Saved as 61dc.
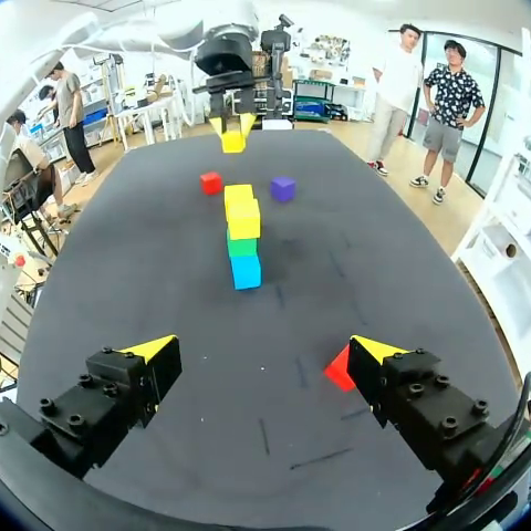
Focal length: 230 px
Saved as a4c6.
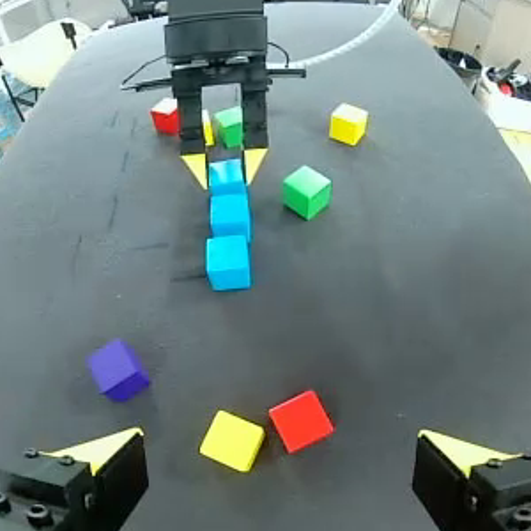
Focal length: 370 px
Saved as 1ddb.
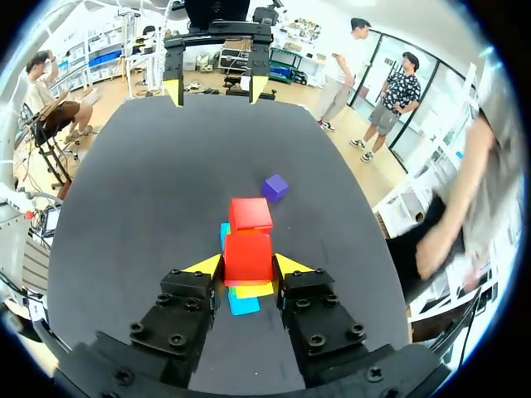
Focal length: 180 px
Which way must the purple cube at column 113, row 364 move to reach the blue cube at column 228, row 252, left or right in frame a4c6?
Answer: right
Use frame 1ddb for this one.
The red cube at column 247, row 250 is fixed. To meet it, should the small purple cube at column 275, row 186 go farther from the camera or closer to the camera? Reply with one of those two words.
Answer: closer
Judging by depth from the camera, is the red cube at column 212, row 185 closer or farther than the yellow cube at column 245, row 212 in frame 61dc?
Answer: farther
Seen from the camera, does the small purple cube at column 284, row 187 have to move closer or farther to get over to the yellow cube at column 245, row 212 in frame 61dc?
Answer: closer
